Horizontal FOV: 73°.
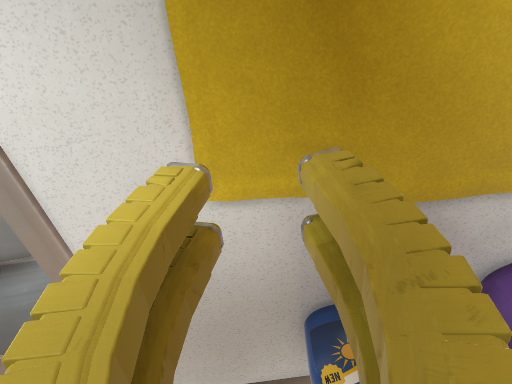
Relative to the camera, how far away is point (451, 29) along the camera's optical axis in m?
0.220

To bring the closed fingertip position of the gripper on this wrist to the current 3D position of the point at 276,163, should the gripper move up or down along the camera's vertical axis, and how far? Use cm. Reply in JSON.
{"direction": "up", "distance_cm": 2.9}

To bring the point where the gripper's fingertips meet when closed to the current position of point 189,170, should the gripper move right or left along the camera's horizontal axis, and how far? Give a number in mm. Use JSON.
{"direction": "left", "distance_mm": 27}

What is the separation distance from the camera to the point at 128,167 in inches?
10.89

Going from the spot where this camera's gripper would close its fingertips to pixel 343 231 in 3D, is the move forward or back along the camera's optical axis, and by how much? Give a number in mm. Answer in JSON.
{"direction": "back", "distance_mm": 47}

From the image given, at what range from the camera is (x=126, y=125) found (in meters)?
0.258

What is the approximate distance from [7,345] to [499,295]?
541 mm

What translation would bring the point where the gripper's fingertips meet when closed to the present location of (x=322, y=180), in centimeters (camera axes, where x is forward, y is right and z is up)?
(-2.8, 2.2, 1.1)

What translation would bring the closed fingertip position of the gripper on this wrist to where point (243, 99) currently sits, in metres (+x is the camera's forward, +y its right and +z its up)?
(0.097, -0.010, 0.073)

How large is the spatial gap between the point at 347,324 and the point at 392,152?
18.6 cm

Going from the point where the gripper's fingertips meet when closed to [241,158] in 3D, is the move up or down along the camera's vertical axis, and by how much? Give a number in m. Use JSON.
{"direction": "up", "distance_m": 0.033}

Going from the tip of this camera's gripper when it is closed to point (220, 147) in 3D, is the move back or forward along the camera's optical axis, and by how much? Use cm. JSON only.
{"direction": "forward", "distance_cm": 11.6}

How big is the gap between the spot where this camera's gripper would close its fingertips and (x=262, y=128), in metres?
0.121

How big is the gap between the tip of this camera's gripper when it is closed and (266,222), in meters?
0.158

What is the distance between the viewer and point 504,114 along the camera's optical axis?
24.8 cm

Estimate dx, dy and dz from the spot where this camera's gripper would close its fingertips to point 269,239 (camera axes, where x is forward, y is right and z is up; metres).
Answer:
(0.167, 0.011, -0.037)

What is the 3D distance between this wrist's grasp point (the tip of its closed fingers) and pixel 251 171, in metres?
0.129

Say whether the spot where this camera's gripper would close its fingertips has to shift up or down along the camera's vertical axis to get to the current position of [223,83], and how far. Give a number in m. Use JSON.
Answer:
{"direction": "up", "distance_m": 0.082}

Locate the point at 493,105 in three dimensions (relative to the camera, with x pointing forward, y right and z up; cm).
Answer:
(24.5, 16.9, 6.2)

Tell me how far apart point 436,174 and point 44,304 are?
27.6 cm
